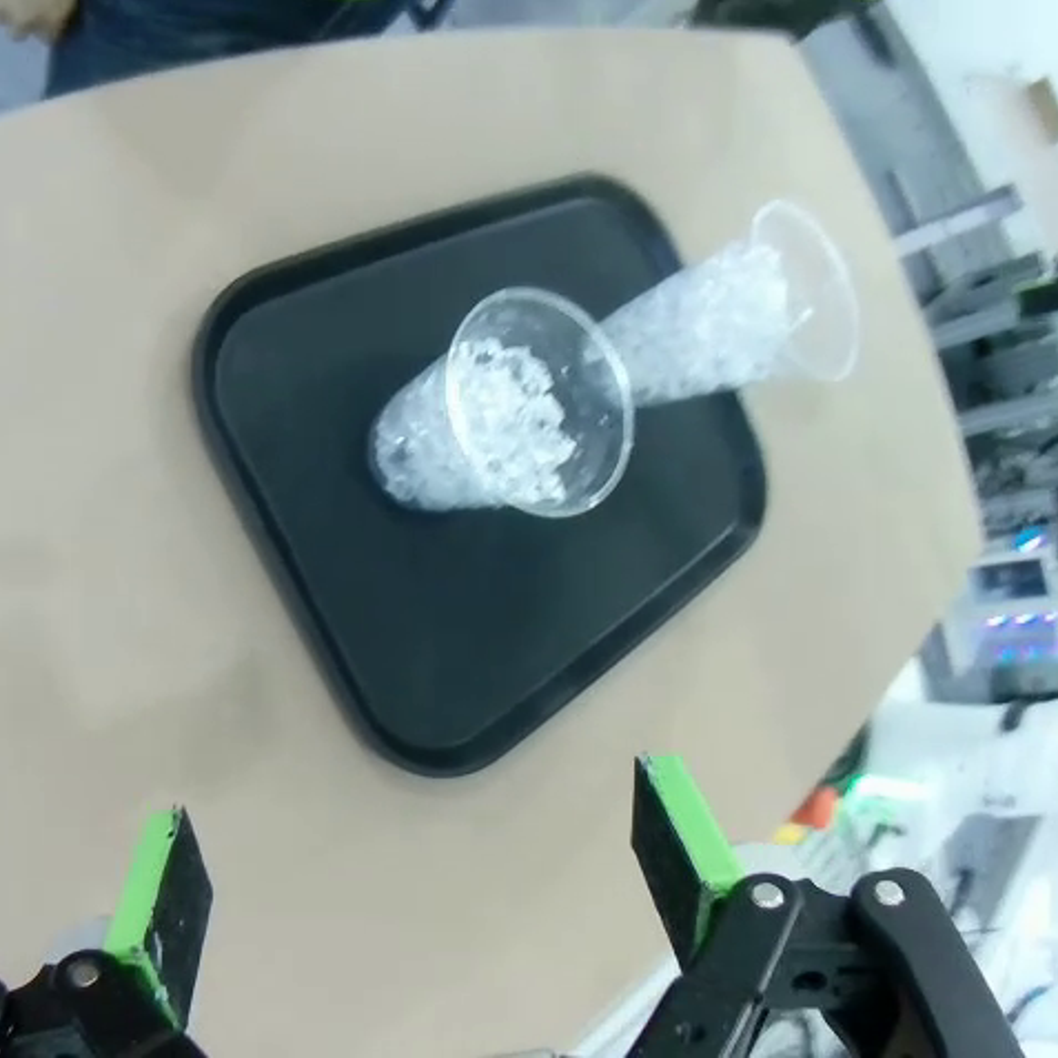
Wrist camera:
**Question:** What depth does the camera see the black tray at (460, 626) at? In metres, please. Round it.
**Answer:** Approx. 0.42 metres.

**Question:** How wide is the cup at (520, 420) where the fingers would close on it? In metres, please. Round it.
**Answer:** Approx. 0.11 metres.

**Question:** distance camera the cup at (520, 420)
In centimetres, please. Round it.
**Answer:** Approx. 34 centimetres.

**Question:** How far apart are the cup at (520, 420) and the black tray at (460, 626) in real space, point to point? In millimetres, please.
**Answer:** Approx. 126 millimetres.

